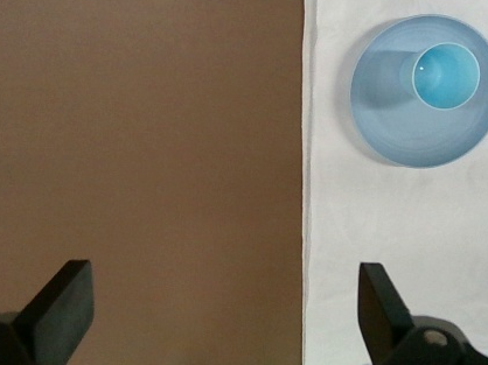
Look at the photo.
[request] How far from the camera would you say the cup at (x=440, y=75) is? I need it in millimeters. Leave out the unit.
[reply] 573
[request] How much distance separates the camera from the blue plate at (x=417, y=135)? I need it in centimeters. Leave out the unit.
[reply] 60.3
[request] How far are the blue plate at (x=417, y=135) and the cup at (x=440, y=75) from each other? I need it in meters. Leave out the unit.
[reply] 0.086
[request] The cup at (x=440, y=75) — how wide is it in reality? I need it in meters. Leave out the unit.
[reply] 0.094
